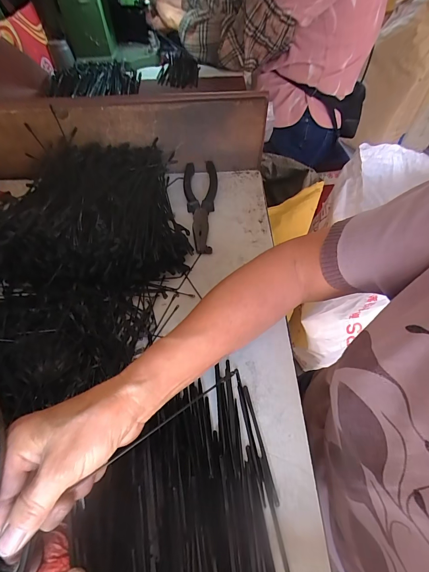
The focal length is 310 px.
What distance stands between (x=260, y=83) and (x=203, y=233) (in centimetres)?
65.6

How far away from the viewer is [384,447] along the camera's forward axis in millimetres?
205

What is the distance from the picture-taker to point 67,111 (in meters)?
0.439

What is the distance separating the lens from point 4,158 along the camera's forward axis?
0.497 m

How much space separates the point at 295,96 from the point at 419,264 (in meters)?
0.731

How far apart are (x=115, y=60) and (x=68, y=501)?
88.2 centimetres

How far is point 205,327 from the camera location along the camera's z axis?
0.840ft

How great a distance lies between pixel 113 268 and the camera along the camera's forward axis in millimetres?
359

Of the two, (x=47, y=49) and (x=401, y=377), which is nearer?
(x=401, y=377)

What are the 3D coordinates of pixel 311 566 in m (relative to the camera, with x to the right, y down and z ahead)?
(0.073, 0.211, 0.230)

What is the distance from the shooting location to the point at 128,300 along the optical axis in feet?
1.204

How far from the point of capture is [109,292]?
1.171 ft

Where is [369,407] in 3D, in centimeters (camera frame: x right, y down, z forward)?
(11.2, 8.8, 22.1)

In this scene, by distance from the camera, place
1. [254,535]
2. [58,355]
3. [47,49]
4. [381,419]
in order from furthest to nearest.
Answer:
[47,49] > [58,355] > [254,535] > [381,419]

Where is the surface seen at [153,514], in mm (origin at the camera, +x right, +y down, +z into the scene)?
(-47, 177, 236)

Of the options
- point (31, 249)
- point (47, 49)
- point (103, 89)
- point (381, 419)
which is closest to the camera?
point (381, 419)

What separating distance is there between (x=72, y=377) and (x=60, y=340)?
42mm

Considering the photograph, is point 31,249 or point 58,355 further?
point 31,249

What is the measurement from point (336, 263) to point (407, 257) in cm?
5.6

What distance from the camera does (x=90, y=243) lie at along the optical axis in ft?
1.185

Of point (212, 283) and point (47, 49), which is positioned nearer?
point (212, 283)

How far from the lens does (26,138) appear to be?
0.464 metres

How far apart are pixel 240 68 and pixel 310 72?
0.168 m
